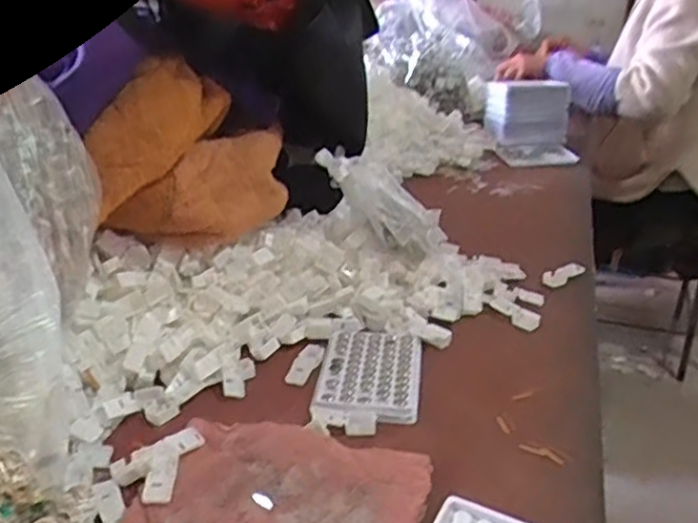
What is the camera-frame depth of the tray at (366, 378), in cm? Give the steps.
Opposite edges: (317, 378), (421, 378)
Physical size parallel to the image plane ~ 9.8 cm
Apparent size = 421 - 317 = 104 px
Focal length ~ 690 px
Distance from the camera = focal length * physical size / apparent size = 690 * 9.8 / 104 = 65.0 cm
